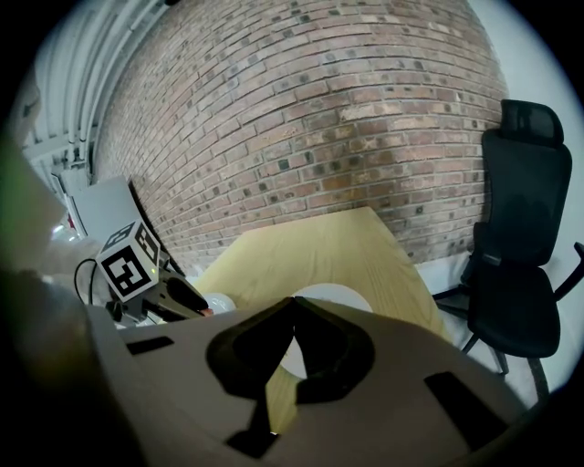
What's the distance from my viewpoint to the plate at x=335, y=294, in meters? 0.22 meters, roughly.
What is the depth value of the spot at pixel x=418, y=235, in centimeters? 53 centimeters, roughly.
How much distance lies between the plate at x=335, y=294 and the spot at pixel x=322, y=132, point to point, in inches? Around 20 inches.
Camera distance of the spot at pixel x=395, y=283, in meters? Somewhere near 0.20 meters.
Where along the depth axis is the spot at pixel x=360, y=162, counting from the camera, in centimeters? The camera is 45 centimeters from the spot at pixel x=360, y=162.
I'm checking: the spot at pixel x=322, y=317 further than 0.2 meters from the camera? No
